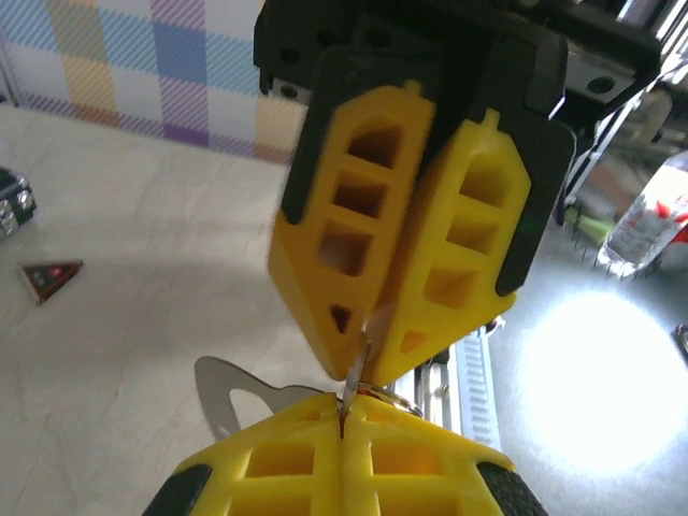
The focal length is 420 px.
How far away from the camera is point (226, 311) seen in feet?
1.59

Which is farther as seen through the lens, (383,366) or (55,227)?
(55,227)

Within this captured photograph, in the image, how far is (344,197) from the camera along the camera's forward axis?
3.57 inches

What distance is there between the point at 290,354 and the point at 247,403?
72 millimetres

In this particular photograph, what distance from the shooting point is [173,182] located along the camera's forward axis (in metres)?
0.64

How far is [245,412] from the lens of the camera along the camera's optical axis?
1.316ft

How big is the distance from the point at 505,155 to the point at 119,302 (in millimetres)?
475

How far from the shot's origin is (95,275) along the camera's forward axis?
487 mm

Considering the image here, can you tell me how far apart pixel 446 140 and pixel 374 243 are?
2.7 centimetres

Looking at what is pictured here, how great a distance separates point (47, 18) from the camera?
27.35 inches

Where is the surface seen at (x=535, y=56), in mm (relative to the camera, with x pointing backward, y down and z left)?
(-91, -44, -43)

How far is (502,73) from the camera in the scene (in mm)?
89

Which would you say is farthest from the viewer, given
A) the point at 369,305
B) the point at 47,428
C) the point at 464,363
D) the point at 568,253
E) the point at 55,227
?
the point at 568,253

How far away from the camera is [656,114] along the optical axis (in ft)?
3.39

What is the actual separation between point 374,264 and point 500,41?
5.5 centimetres

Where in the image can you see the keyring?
[382, 396]

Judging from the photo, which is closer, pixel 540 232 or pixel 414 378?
pixel 540 232

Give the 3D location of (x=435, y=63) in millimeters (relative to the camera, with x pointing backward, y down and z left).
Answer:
(-91, -43, -21)
